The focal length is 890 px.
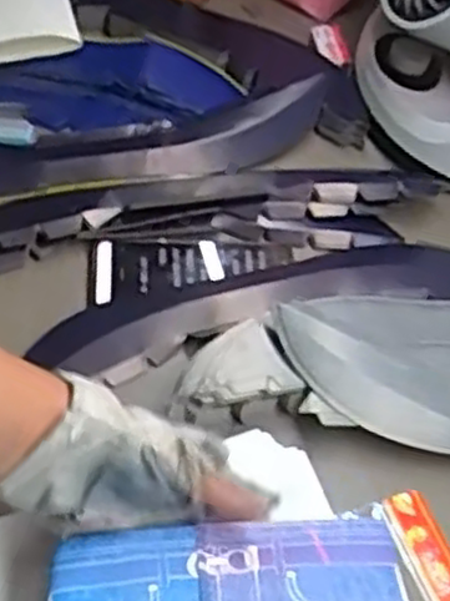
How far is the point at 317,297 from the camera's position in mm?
699

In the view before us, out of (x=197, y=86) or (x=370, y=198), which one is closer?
(x=370, y=198)

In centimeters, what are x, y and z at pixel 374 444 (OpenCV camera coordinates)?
(10.7, 10.4, 63.7)

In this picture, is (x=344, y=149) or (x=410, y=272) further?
(x=344, y=149)

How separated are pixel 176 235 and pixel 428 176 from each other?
0.236 metres

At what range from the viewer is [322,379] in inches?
25.12

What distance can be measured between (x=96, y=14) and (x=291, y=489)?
0.514m

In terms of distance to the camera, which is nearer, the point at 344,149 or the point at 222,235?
the point at 222,235

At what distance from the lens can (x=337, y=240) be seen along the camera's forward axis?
778mm

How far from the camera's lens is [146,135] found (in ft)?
2.636

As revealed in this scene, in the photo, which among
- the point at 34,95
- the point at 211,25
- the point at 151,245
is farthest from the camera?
the point at 211,25

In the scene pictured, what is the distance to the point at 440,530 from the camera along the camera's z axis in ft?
2.033

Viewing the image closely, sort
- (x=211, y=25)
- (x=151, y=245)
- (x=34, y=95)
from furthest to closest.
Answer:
(x=211, y=25) > (x=34, y=95) > (x=151, y=245)

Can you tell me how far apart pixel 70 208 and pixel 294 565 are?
0.388 metres

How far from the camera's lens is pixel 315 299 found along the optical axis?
692mm

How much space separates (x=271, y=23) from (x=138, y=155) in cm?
25.5

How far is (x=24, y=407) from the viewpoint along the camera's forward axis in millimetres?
467

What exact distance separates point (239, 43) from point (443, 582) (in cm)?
56.4

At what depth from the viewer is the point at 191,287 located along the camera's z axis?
710mm

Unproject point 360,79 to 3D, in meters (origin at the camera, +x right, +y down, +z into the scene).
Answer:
(0.127, -0.205, 0.874)

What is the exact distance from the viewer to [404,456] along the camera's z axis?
0.637 m

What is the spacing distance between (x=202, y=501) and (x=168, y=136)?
38.5 cm

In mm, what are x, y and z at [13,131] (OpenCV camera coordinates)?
(-186, -146, 793)
